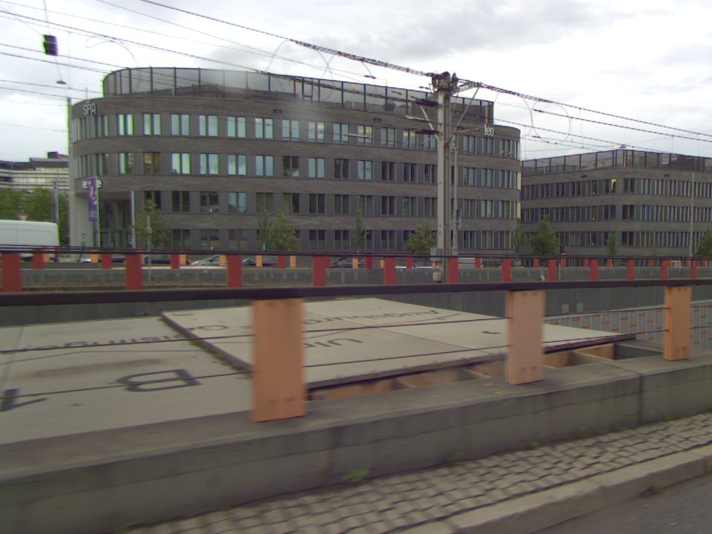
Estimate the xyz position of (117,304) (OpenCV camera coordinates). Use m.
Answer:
(-4.59, 0.69, 11.27)

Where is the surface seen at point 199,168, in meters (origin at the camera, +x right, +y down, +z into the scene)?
(-15.32, -9.40, 57.01)

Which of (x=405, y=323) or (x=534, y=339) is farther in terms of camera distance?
(x=405, y=323)

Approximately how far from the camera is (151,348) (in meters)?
6.96

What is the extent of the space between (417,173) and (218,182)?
2176 cm

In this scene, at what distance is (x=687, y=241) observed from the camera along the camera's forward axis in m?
67.3

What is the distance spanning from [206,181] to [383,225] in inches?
819

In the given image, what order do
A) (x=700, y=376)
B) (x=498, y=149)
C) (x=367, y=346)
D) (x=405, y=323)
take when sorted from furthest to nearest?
(x=498, y=149), (x=405, y=323), (x=367, y=346), (x=700, y=376)

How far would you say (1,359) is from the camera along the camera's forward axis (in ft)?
21.2

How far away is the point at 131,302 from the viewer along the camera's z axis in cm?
1136

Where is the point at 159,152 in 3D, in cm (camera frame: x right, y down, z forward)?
(-1904, -1075, 5657)

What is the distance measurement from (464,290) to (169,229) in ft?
155

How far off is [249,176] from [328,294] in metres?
48.1

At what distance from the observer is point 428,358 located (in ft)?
17.7

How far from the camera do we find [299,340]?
333cm

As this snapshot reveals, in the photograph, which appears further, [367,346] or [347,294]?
[347,294]

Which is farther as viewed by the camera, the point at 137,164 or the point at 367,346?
the point at 137,164

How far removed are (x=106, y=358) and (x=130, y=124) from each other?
5549cm

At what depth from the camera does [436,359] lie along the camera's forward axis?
5.41 metres

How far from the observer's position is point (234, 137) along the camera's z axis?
188ft

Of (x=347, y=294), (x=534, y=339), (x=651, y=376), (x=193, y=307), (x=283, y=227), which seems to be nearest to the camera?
(x=534, y=339)

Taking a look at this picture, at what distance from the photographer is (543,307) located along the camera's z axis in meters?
4.20

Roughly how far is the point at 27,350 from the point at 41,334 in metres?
1.33
